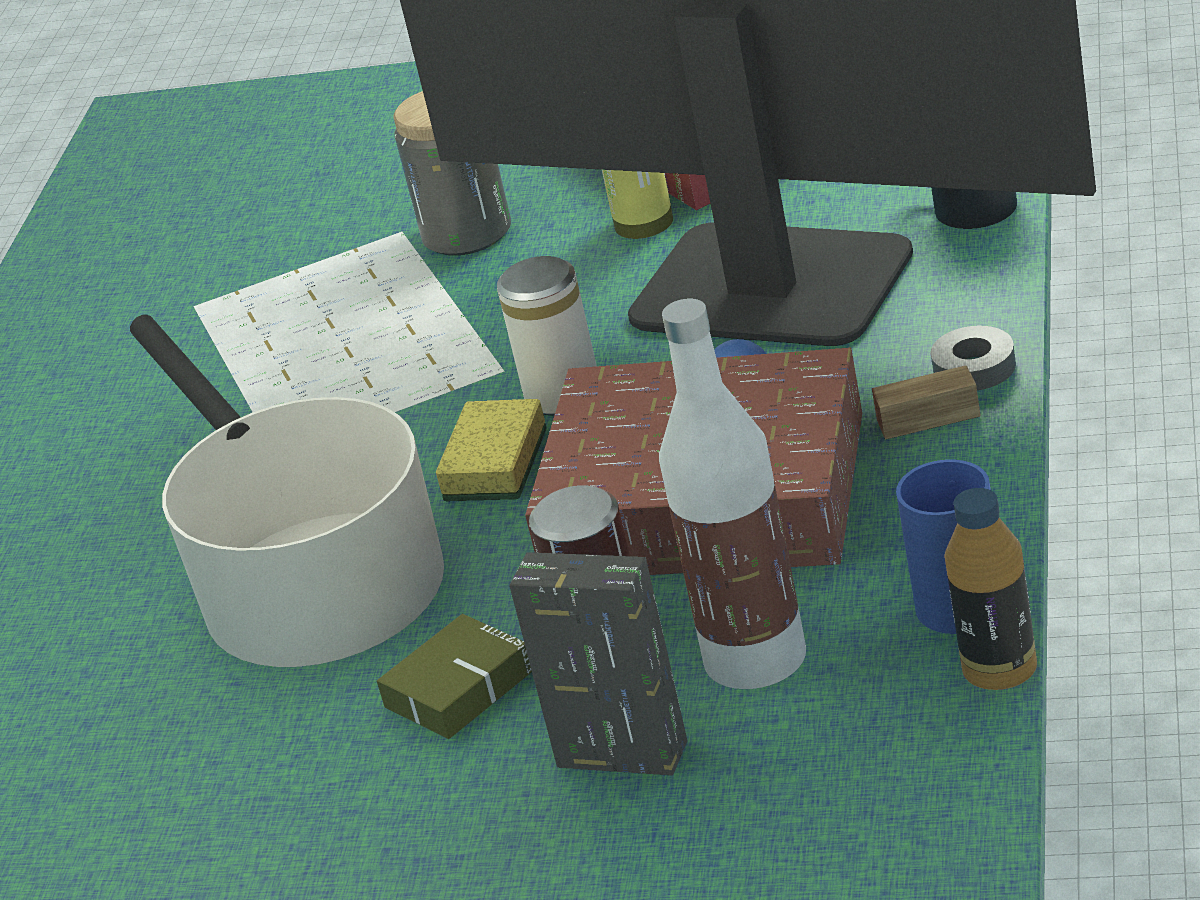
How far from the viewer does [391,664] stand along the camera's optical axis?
2.18 m

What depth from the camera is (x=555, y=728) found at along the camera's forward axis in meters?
2.02

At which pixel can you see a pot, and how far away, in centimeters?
[293, 499], 234.0 centimeters

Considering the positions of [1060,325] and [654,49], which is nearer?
[654,49]

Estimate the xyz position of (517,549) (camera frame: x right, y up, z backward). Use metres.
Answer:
(-0.065, -0.079, -2.272)

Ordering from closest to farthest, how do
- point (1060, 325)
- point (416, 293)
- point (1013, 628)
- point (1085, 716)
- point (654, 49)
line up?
point (1013, 628)
point (654, 49)
point (416, 293)
point (1085, 716)
point (1060, 325)

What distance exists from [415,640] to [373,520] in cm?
10.7

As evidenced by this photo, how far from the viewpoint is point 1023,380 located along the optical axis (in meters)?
2.33

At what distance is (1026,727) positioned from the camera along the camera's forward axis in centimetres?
198.4

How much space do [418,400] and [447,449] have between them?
0.14m

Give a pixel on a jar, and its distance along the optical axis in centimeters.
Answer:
(448, 189), 262.8 centimeters

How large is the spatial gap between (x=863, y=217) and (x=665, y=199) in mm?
183

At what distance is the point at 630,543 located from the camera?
2.19 m

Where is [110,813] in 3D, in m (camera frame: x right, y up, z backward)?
(-0.357, -0.265, -2.097)

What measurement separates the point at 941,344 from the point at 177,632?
0.66m

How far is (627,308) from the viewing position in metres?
2.54

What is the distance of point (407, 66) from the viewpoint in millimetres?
3026

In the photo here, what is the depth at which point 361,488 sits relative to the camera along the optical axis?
7.654ft

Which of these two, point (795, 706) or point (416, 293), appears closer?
point (795, 706)
